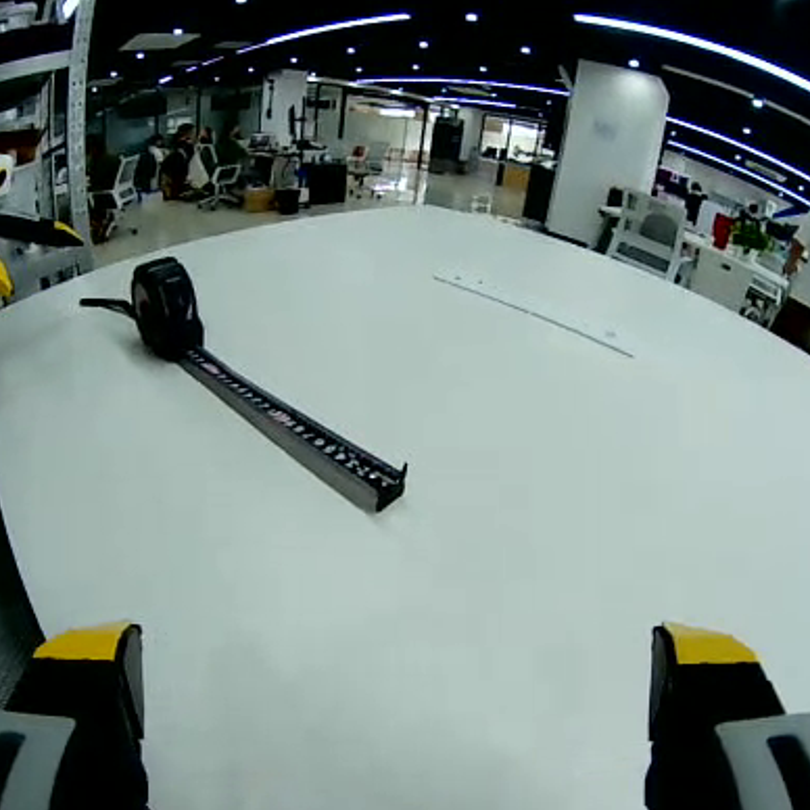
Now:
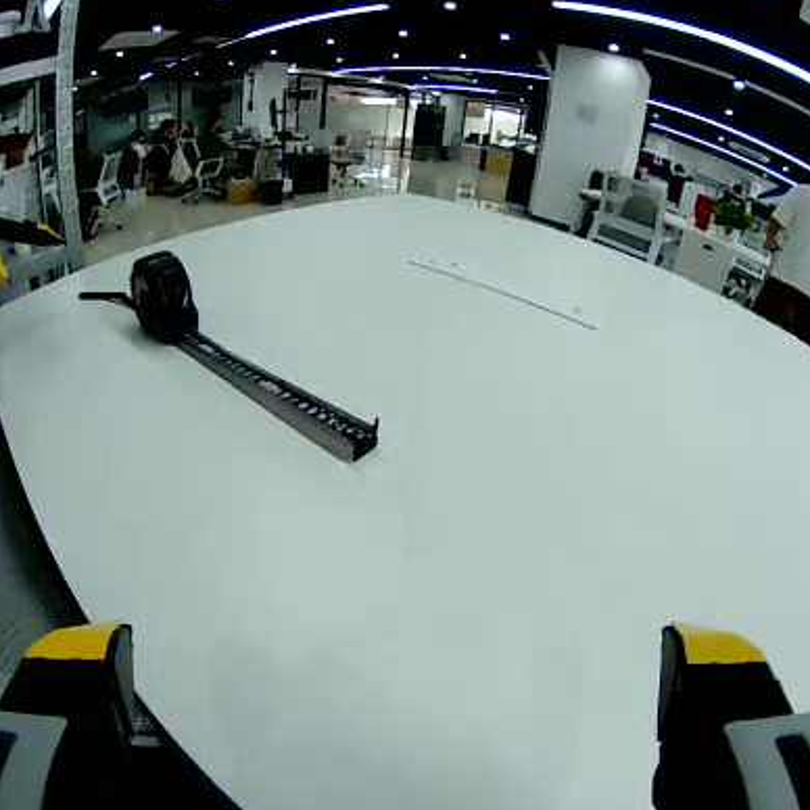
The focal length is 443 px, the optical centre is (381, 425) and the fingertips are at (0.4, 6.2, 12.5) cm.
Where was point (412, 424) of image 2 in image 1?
[436, 457]
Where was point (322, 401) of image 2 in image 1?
[341, 439]
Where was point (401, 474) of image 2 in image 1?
[426, 521]
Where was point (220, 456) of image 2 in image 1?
[221, 497]
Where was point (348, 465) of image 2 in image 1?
[370, 515]
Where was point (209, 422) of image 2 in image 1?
[210, 455]
